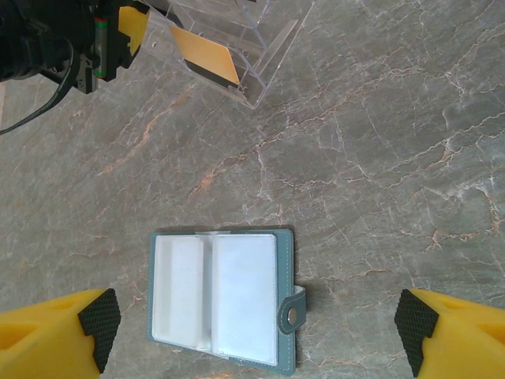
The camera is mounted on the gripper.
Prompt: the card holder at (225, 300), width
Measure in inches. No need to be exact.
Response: approx. 4 inches

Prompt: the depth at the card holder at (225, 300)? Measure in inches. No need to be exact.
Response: approx. 10 inches

